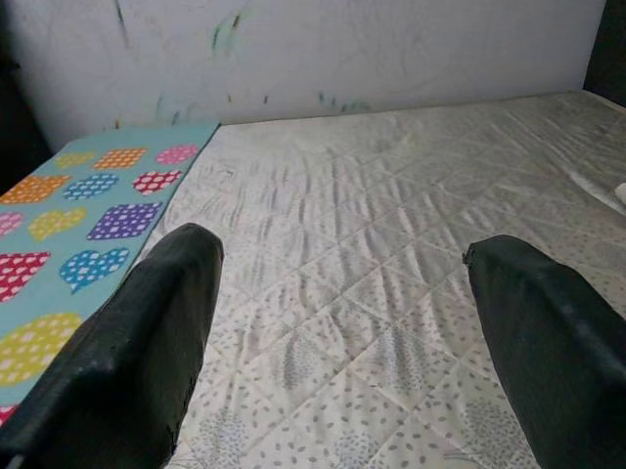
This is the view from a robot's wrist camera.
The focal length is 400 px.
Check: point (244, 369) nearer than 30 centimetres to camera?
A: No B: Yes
A
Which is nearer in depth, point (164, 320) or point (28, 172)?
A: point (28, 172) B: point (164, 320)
B
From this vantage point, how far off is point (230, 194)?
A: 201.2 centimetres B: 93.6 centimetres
B
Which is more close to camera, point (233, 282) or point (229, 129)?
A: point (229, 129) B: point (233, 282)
B
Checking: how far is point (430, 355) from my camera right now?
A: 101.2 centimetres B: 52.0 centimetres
B
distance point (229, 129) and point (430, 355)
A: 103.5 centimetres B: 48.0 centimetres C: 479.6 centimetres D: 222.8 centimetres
A
